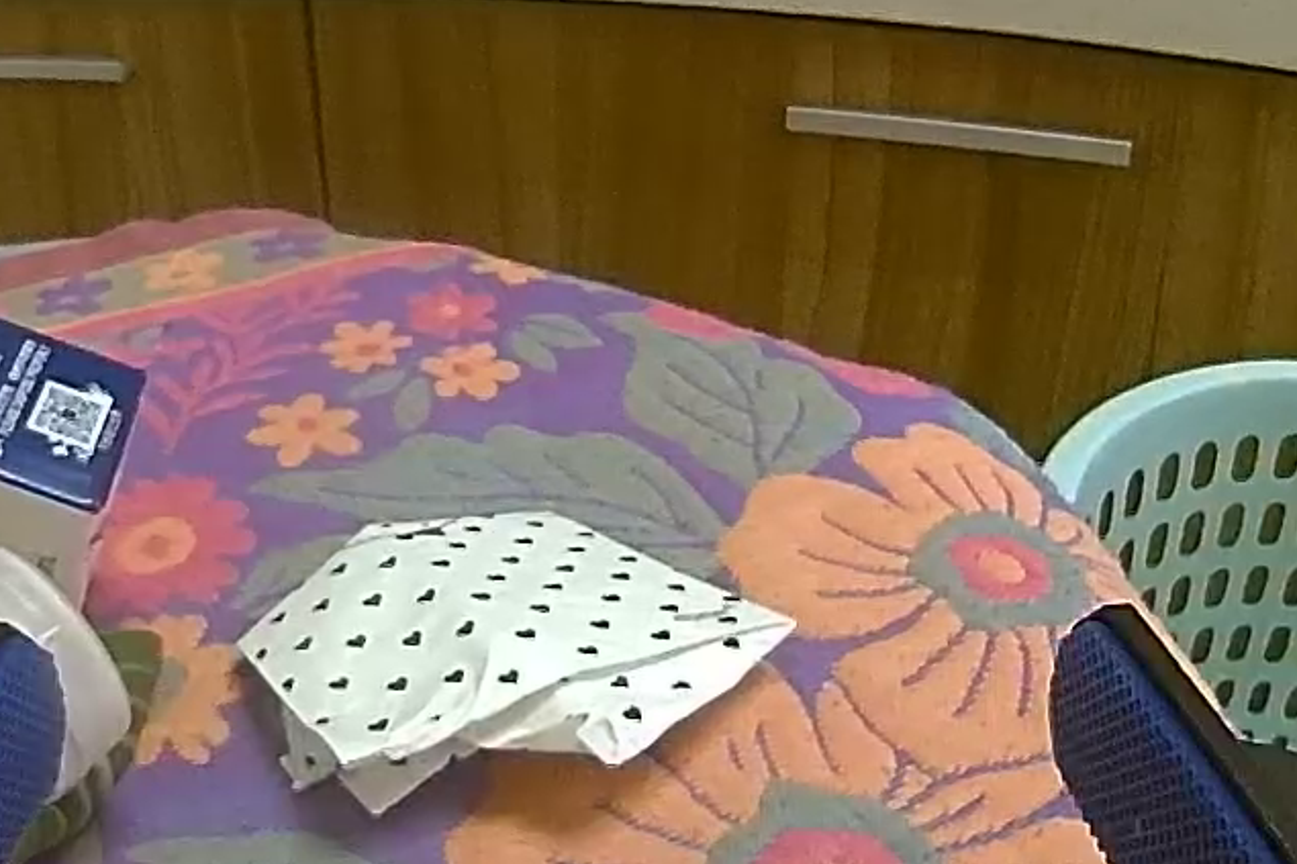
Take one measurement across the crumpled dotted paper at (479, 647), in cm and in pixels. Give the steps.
True size ≈ 9.1 cm
Endpoints: (257, 693), (739, 595)
Size in pixels = √((739 − 257)² + (693 − 595)²) = 492 px
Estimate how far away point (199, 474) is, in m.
0.302
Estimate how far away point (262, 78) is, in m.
0.590
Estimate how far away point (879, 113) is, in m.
0.496
